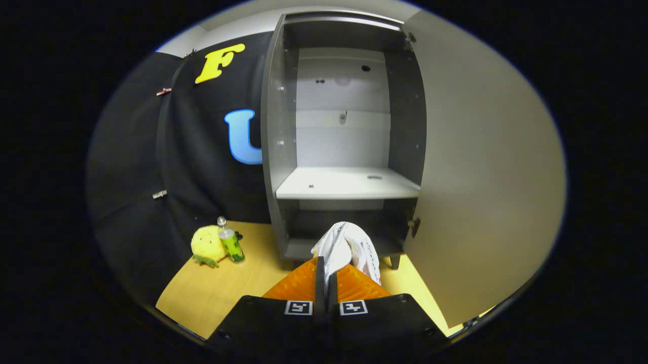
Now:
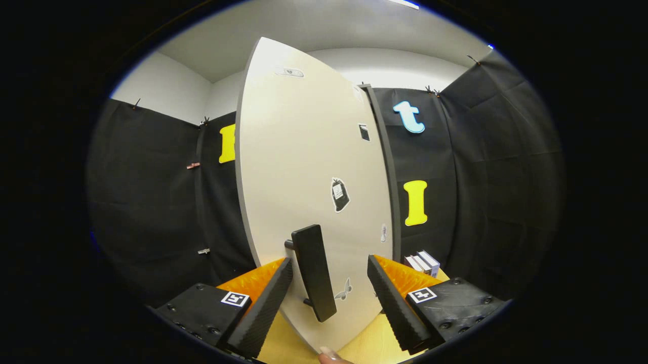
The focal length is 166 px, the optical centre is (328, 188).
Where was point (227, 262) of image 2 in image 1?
[187, 207]
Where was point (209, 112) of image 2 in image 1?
[198, 46]
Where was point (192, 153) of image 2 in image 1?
[167, 79]
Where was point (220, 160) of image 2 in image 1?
[197, 80]
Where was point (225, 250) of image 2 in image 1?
[185, 190]
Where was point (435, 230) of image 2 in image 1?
hidden
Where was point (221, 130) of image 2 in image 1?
[208, 55]
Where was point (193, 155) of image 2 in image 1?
[167, 81]
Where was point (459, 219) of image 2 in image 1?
hidden
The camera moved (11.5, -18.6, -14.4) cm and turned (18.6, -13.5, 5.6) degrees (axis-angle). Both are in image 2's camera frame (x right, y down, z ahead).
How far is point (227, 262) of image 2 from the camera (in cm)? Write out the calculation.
Same point in image 1: (187, 207)
Lens distortion: too large to triangulate
Depth by eye ≈ 90.6 cm
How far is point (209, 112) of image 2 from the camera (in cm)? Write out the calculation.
Same point in image 1: (198, 46)
Lens distortion: too large to triangulate
Depth by eye ≈ 122.0 cm
